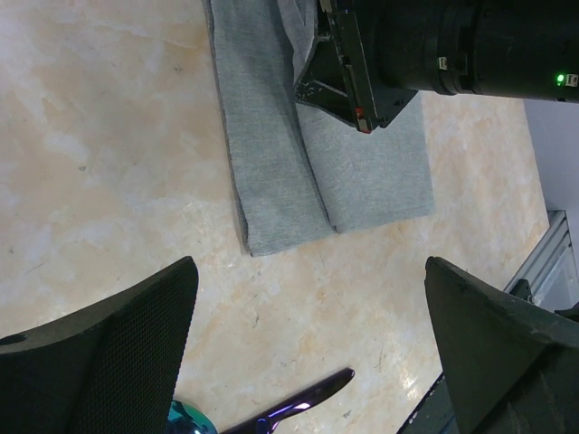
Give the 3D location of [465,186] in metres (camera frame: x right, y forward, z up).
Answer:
(0.244, 0.527, 0.042)

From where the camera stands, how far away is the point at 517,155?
2.034 ft

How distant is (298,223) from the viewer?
0.359 meters

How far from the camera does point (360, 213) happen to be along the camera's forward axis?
15.68 inches

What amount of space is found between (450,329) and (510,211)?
576mm

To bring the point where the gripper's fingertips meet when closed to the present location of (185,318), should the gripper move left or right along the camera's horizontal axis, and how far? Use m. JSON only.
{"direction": "left", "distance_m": 0.044}

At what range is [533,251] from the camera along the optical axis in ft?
2.147

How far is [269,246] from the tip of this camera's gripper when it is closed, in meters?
0.186

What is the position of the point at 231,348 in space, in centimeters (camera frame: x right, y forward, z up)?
(-4.7, 32.2, -10.8)

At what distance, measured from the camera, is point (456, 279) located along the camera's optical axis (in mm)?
116

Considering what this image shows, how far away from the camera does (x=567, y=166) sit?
0.685 m

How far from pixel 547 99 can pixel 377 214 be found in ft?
0.797

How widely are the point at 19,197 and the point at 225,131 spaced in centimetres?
14.7

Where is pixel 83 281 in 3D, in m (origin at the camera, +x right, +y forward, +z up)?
(-0.133, 0.261, -0.042)

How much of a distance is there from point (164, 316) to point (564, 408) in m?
0.099

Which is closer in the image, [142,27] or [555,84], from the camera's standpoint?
[555,84]

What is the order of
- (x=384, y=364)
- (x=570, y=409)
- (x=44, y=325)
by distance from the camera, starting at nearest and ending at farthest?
1. (x=570, y=409)
2. (x=44, y=325)
3. (x=384, y=364)

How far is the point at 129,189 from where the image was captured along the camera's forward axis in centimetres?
27.7

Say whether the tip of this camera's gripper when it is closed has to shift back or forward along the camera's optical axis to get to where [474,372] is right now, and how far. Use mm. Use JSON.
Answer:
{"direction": "back", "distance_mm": 48}

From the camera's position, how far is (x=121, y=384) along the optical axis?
0.301 ft

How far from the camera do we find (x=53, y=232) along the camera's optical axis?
25.1 centimetres

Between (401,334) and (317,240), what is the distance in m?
0.170

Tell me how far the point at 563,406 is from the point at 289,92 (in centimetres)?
32.7

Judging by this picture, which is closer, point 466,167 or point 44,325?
point 44,325

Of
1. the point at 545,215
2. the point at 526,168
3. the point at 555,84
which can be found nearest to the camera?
the point at 555,84

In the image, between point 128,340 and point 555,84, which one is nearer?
point 128,340

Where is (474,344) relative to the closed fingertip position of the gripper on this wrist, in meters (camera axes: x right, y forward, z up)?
(0.041, -0.048, -0.015)
